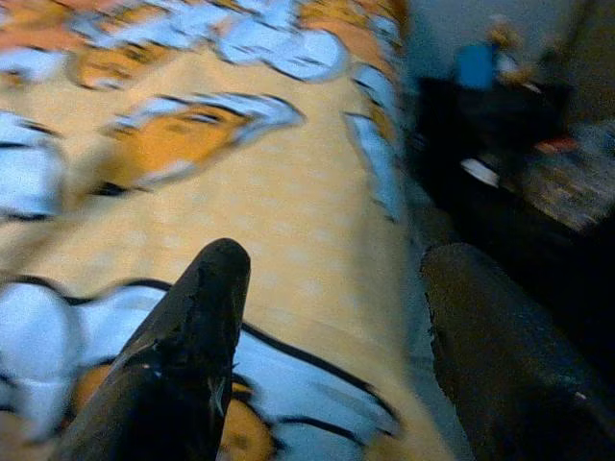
[INFO] lens-to-pixel <290, 269> distance: 28 cm.
[INFO] line length pixel <187, 106> to pixel <68, 386>: 28 cm.
[INFO] pixel <342, 169> distance from lens: 36 cm.
[INFO] more distant of pixel <68, 386> / pixel <247, 79>: Pixel <247, 79>.
[INFO] pixel <329, 237> depth estimate: 31 cm.
[INFO] deeper of pixel <187, 106> and pixel <501, 224>: Pixel <501, 224>.
